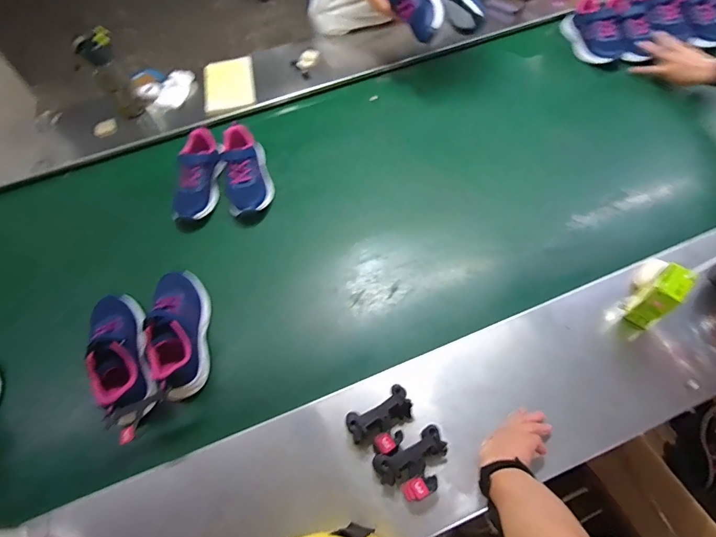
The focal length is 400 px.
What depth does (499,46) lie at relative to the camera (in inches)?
45.85

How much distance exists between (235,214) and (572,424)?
738mm

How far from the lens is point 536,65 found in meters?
1.115

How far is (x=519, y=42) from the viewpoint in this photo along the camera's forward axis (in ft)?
3.829

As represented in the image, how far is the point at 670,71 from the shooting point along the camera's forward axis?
3.303 feet

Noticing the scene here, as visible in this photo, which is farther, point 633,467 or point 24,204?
point 24,204

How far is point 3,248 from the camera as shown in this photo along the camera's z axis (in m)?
1.037

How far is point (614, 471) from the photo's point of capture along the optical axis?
35.47 inches

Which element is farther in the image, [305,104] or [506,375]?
[305,104]

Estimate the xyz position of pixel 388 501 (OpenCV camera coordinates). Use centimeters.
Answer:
(4.4, 34.1, 58.7)

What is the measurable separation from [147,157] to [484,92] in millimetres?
926

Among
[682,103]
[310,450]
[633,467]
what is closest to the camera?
[310,450]

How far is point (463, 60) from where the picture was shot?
3.784 ft

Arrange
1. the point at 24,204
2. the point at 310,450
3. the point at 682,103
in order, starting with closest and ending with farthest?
the point at 310,450 < the point at 24,204 < the point at 682,103

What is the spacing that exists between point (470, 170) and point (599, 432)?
62.3 centimetres

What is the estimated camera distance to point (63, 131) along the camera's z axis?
1.073 metres

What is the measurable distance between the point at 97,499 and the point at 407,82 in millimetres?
1144

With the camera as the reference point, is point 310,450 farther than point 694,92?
No

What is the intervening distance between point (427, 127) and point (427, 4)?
0.889ft

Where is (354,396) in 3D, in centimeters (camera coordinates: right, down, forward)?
(-0.6, 21.1, 66.3)

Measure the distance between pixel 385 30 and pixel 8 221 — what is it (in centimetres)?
114.5

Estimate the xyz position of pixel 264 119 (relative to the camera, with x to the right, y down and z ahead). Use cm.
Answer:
(-24.7, -39.5, 106.1)

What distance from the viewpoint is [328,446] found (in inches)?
25.36
